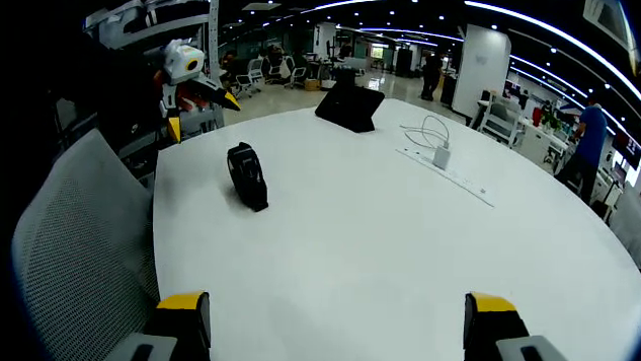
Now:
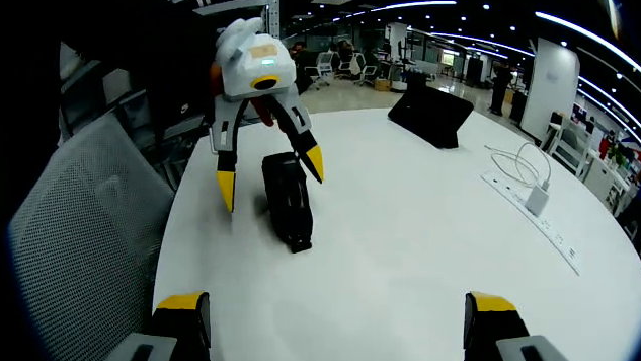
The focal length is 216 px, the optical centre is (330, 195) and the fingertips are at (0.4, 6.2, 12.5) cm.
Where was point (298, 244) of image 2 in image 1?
[259, 206]
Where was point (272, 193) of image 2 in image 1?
[237, 177]
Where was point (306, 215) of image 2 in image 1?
[262, 185]
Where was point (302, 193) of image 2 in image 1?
[257, 169]
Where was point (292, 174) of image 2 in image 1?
[250, 156]
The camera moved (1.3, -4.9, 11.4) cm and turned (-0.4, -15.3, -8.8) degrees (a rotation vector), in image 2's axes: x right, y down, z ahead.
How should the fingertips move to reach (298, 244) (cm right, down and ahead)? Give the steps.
Same point in image 1: (259, 206)
Lens distortion: small
Without the rotation = (259, 206) rotated by (0.4, 15.3, 8.8) degrees = (318, 198)
Disparity in y = 198 - 244 = -46 px
Pixels from centre = 198 - 195 = 3 px
Depth = (focal length · move down - pixels from centre · move ahead) / disparity = (216 · (-4.9) - 3 · 11.4) / (-46) = (-1058.4 - 34.2) / (-46) = -1092.6 / (-46) = 23.8 cm
Right of the camera ≈ -3.6 cm
Down from the camera ≈ 5.6 cm
From the fingertips = (right, down, depth) - fingertips = (-3.6, 5.6, 23.8) - (0.4, 6.2, 12.5) = (-4.0, -0.6, 11.3) cm
Between the fingers? no
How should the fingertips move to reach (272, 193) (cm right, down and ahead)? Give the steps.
Same point in image 1: (237, 177)
Lens distortion: too large to triangulate
Depth by eye ≈ 22.4 cm
Right of the camera = (x - centre x) · depth / focal length = (272 - 330) · 22.4 / 216 = -6.0 cm
Down from the camera = (y - centre y) · depth / focal length = (193 - 195) · 22.4 / 216 = -0.2 cm
From the fingertips = (right, down, depth) - fingertips = (-6.0, -0.2, 22.4) - (0.4, 6.2, 12.5) = (-6.4, -6.4, 9.9) cm
Between the fingers? no
